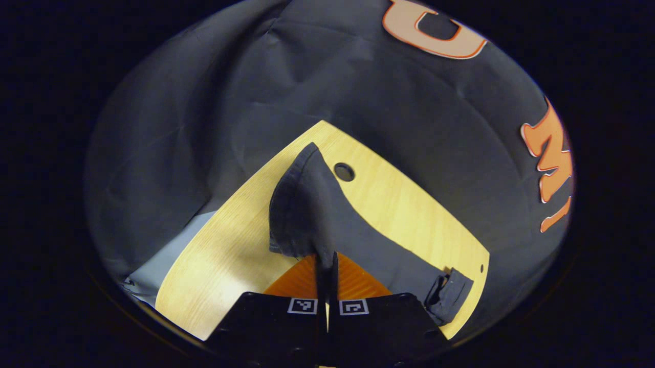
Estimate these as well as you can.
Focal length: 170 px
1. How far does the camera sit from pixel x=327, y=129 in m? Answer in JSON.
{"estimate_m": 0.47}
2. closer to camera: pixel x=295, y=298 or pixel x=192, y=234? Answer in JSON.
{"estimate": "pixel x=295, y=298"}
3. What depth does the camera see pixel x=251, y=83 at in m? Answer in JSON.
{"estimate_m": 0.38}
4. closer to camera: pixel x=404, y=162 or pixel x=454, y=142? Answer in JSON.
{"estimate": "pixel x=454, y=142"}
